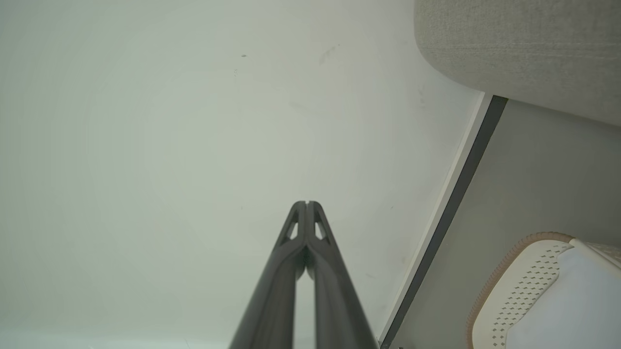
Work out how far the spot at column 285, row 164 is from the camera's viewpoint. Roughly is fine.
About 58 centimeters.
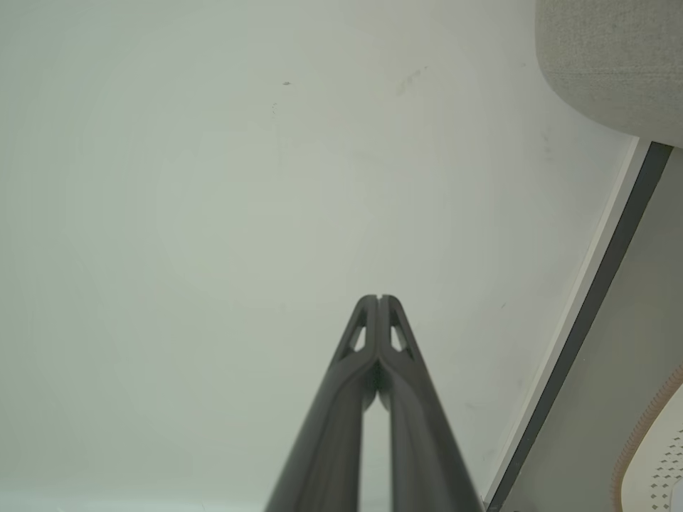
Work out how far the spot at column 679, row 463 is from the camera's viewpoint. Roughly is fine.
About 33 centimeters.
